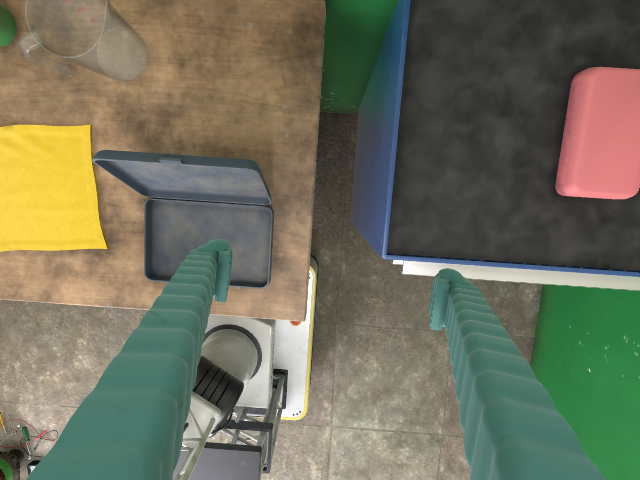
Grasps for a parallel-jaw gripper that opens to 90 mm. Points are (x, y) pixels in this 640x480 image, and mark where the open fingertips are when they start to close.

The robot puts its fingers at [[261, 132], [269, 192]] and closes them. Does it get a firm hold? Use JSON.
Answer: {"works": false, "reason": "slips"}

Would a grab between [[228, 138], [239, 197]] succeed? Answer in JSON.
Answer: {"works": false, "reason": "off_balance"}

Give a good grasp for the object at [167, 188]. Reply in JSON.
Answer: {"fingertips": [[162, 151], [176, 209]]}

